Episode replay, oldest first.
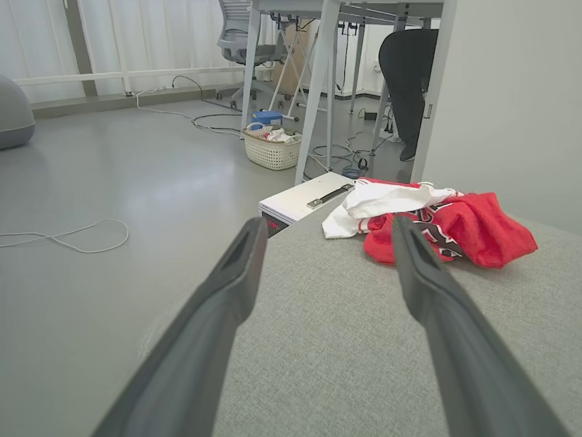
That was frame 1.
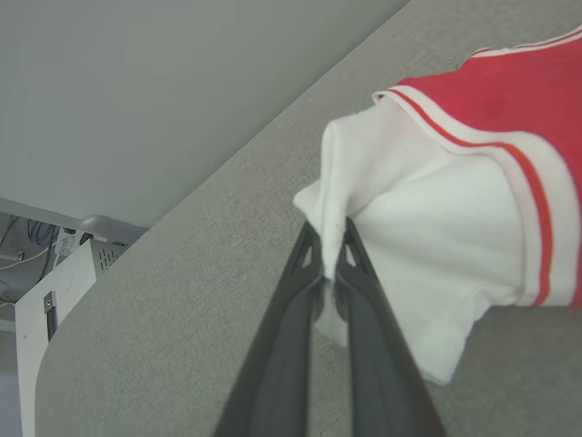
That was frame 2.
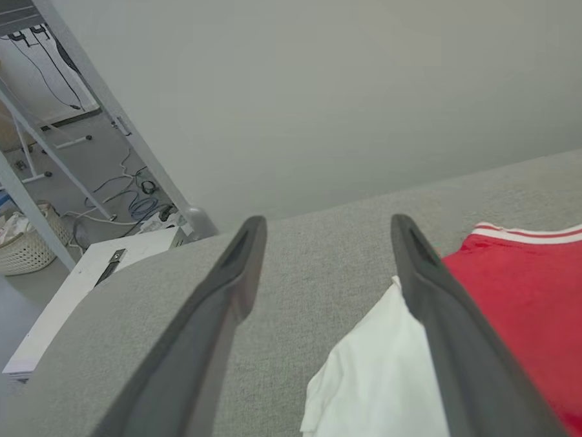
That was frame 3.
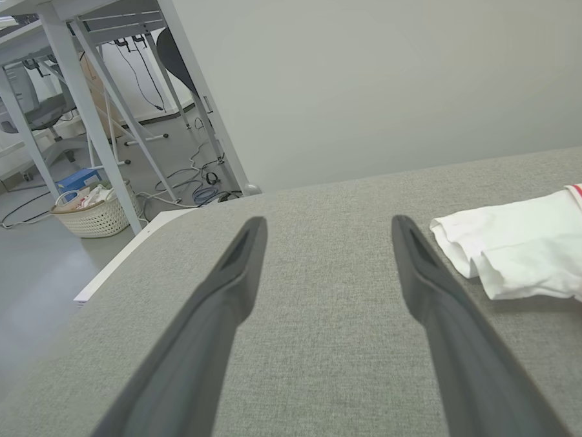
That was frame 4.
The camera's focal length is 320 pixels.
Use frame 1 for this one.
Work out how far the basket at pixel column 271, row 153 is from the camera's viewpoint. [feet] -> It's roughly 4.8ft from the lens.
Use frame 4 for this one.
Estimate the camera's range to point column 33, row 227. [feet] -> Its depth is about 5.5ft.
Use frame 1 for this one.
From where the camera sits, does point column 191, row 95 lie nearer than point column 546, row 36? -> no
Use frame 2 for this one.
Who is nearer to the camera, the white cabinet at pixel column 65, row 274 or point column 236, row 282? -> Point column 236, row 282 is in front.
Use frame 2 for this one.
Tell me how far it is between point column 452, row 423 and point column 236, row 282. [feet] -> Straight line: 0.5ft.
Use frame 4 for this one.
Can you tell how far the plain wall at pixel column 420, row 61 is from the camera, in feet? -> The camera is 1.6ft from the plain wall at pixel column 420, row 61.
